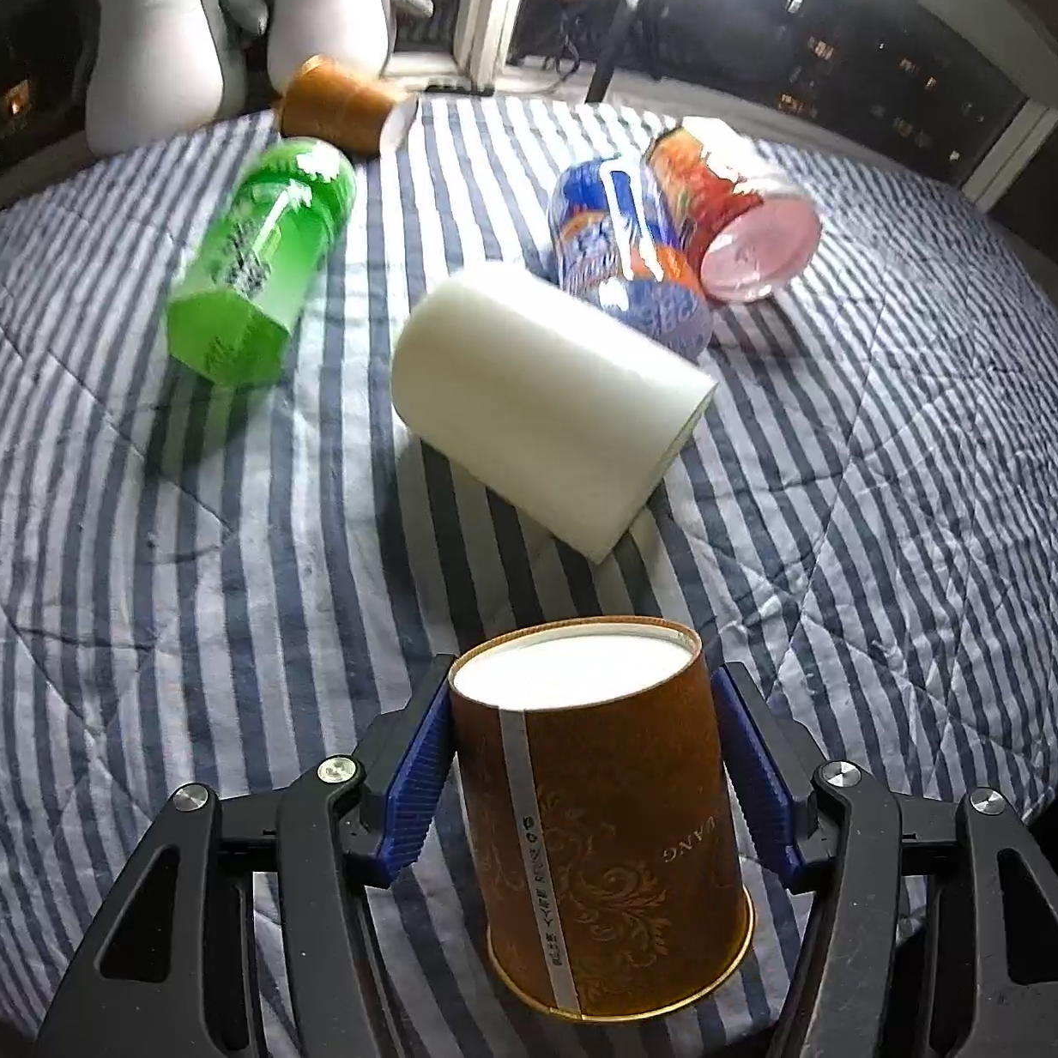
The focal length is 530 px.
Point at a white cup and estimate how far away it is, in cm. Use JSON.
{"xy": [570, 413], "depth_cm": 14.6}
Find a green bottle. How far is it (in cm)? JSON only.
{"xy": [236, 305], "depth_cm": 15.0}
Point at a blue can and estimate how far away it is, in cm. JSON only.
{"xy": [618, 246], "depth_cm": 19.4}
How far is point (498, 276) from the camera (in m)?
0.159
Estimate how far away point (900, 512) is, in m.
0.253
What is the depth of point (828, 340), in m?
0.300
